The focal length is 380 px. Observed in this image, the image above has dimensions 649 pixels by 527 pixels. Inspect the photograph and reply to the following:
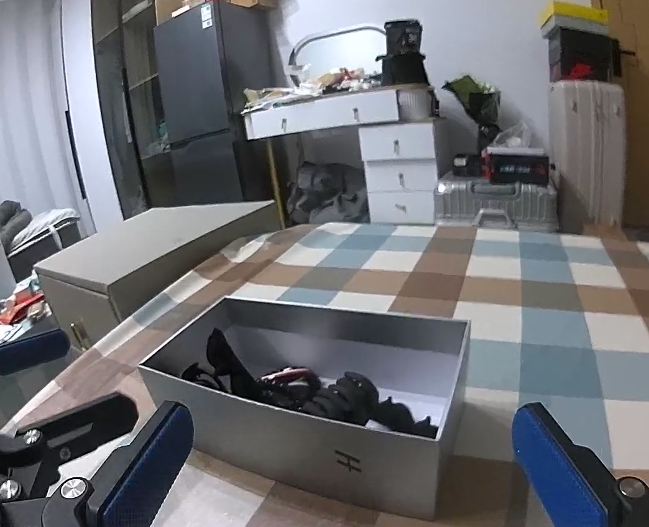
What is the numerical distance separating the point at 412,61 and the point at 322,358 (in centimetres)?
159.9

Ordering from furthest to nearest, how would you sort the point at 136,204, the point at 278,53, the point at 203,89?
1. the point at 136,204
2. the point at 278,53
3. the point at 203,89

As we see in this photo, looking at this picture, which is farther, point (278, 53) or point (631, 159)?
point (278, 53)

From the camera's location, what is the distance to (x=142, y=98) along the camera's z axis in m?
2.220

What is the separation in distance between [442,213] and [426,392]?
124.3 centimetres

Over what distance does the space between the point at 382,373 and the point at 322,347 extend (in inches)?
1.77

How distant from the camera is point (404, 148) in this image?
5.197ft

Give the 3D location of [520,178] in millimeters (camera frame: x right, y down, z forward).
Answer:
(689, -317, 1215)

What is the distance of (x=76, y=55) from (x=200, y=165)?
167.5 cm

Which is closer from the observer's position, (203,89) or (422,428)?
(422,428)

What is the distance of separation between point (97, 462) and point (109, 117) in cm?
288.4

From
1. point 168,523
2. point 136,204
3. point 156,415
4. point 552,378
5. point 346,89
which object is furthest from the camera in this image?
point 136,204

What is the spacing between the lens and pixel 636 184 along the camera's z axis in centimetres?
146.5

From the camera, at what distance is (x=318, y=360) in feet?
0.875

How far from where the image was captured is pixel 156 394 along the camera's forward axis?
0.206m

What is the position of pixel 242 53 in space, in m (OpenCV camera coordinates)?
(-0.479, -1.183, 1.896)

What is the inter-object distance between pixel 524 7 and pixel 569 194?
40.16 inches

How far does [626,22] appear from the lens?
3.872ft

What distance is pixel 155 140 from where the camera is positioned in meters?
2.318

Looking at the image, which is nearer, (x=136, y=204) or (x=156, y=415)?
(x=156, y=415)

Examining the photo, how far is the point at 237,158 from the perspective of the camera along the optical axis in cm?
195.3

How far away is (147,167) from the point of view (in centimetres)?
239.1

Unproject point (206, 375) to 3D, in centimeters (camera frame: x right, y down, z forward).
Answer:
(-7.4, 6.8, 22.5)
